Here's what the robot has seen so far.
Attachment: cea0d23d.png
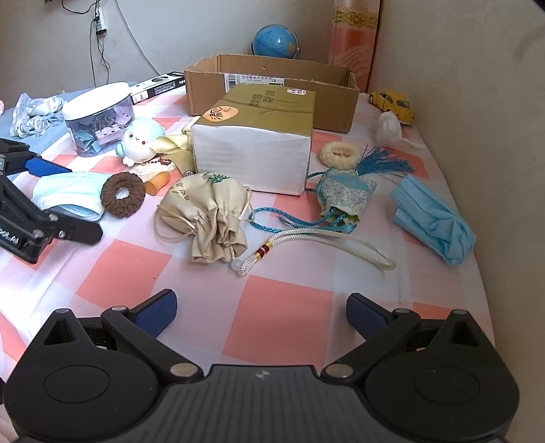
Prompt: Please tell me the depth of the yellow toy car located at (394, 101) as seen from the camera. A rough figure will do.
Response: 38 cm

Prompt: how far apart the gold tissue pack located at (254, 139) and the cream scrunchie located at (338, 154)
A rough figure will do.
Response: 13 cm

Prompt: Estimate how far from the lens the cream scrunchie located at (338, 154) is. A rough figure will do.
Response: 28 cm

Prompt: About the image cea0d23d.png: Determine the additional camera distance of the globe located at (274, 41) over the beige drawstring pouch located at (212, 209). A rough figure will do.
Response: 76 cm

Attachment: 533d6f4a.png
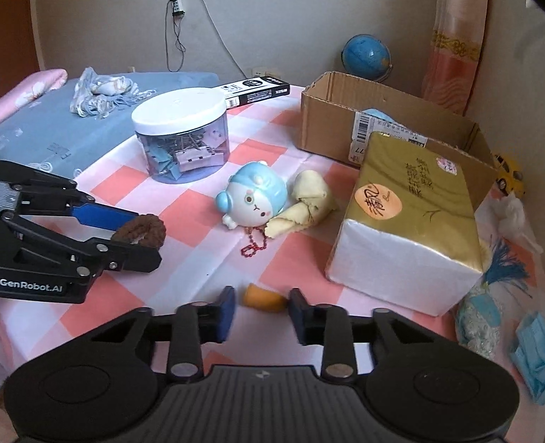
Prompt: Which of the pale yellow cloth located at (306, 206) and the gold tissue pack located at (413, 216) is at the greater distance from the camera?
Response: the pale yellow cloth

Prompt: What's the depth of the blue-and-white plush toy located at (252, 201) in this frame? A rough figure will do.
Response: 18 cm

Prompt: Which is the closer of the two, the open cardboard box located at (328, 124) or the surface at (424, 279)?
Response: the surface at (424, 279)

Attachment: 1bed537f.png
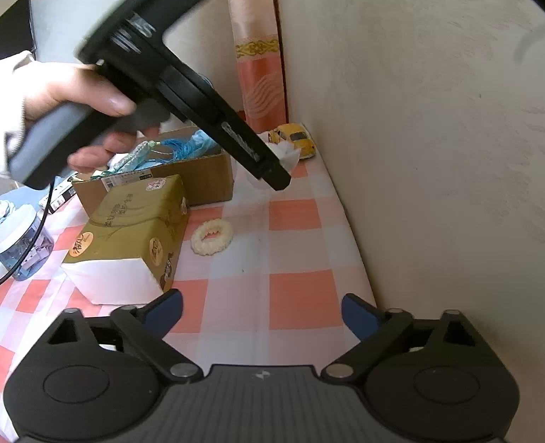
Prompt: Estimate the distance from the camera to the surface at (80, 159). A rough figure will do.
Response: 13 cm

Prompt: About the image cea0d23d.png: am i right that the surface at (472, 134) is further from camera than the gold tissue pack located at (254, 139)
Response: yes

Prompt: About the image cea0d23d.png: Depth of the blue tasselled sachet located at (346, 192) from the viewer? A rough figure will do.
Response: 19 cm

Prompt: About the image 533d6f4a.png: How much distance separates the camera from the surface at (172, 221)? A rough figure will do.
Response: 21 cm

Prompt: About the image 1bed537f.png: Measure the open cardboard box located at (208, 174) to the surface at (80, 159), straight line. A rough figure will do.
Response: 17 cm

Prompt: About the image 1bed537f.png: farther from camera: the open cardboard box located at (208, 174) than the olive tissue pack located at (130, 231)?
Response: yes

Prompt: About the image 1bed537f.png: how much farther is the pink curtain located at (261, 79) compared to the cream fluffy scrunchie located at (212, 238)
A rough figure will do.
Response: 51 cm

